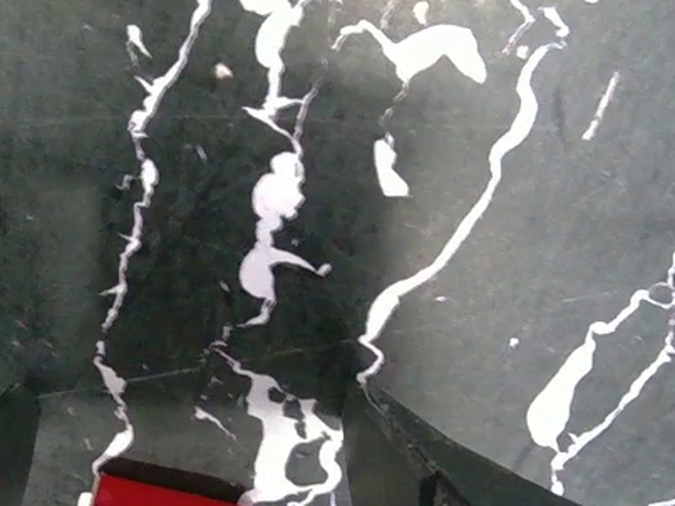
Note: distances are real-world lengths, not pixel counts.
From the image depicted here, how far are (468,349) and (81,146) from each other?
0.276 feet

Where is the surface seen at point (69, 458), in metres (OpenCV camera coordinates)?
(-0.058, 0.045, 0.149)

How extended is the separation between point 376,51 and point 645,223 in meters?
0.060

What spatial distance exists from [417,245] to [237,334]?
0.126ft

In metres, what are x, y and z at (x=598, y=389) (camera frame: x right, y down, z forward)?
(0.053, 0.029, 0.158)

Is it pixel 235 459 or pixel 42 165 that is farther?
pixel 235 459

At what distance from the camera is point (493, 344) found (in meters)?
0.150

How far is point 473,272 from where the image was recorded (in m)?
0.143

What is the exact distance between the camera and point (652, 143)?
5.38 inches

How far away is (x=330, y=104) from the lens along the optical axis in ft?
0.411

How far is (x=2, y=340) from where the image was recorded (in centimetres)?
13.5

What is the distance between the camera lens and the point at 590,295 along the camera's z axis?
5.84 inches

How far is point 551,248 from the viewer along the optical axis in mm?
143

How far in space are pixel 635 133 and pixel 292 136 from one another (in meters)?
0.059

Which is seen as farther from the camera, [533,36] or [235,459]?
[235,459]

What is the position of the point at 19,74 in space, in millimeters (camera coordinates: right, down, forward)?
(-52, -29, 115)

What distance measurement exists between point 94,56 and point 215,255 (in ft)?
0.133

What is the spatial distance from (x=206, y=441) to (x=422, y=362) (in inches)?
1.90

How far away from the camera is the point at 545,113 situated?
0.431 feet

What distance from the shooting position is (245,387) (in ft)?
0.483
